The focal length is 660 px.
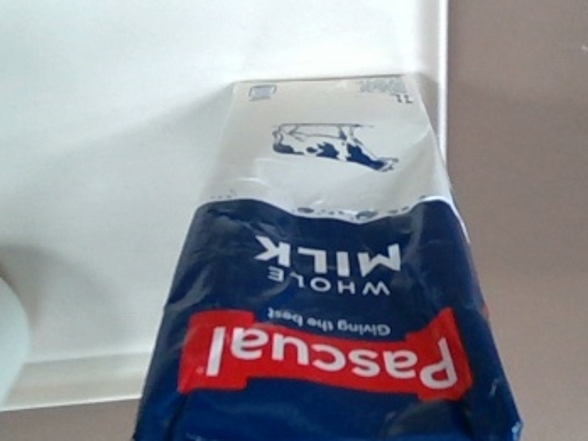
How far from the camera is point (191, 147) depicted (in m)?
0.290

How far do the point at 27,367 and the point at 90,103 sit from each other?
14.6 cm

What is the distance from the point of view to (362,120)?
22.9 centimetres

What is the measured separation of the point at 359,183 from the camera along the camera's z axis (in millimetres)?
186

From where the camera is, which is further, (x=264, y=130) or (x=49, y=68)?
(x=49, y=68)

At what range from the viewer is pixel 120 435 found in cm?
37.2

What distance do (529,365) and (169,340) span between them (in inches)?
10.55

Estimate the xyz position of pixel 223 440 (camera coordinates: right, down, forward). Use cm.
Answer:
(-1.3, 4.1, 12.4)

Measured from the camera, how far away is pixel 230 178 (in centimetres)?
19.7

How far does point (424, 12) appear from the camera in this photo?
258 millimetres

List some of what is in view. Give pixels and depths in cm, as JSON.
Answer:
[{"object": "blue milk carton", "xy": [330, 338], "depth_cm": 13.9}, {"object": "tray", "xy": [93, 51], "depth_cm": 27.2}]

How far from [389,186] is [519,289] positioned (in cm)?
17.6

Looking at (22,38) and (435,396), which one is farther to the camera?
(22,38)

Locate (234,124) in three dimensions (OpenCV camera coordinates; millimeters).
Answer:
(-21, -34, 234)

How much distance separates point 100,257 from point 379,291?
7.82 inches

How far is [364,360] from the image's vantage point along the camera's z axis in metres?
0.133

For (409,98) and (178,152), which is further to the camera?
(178,152)

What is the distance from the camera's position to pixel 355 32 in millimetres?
263
